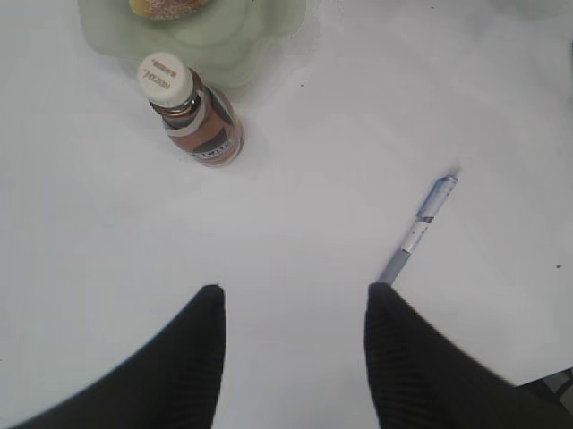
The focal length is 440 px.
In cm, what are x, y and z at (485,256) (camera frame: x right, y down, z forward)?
(18.4, 5.2, 41.2)

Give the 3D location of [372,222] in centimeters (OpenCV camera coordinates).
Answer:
(8.1, 2.2, 42.1)

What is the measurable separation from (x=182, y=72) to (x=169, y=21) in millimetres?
208

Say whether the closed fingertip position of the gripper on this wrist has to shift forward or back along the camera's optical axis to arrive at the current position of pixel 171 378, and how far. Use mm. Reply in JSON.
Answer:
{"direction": "back", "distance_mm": 46}

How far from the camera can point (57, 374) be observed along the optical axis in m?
0.42

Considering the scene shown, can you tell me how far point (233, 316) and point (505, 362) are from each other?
0.25 m

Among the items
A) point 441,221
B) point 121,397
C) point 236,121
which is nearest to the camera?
point 121,397

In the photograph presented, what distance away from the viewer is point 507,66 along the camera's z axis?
43.0 cm

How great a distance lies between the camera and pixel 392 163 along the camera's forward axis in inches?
16.75

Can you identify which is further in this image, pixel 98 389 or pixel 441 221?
pixel 441 221

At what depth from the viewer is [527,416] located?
0.208 feet

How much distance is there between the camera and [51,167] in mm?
443

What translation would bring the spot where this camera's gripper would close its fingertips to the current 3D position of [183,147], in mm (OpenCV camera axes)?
(-87, -75, 240)

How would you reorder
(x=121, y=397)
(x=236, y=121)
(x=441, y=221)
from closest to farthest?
(x=121, y=397) → (x=236, y=121) → (x=441, y=221)

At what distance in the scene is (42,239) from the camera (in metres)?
0.44

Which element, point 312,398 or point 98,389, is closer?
point 98,389

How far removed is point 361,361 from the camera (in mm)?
408

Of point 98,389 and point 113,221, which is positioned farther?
point 113,221

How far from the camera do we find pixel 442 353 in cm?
8.4

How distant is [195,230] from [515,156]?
1.027ft

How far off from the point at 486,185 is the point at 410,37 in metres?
0.16

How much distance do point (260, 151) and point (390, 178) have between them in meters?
0.13

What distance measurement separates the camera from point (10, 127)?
1.475 ft

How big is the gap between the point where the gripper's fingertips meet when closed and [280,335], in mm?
309

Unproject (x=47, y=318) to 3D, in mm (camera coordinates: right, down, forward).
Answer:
(-230, 114, 427)

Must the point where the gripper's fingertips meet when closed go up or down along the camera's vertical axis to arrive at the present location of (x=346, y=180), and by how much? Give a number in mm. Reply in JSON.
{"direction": "up", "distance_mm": 51}

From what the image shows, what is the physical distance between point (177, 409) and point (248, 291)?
350 mm
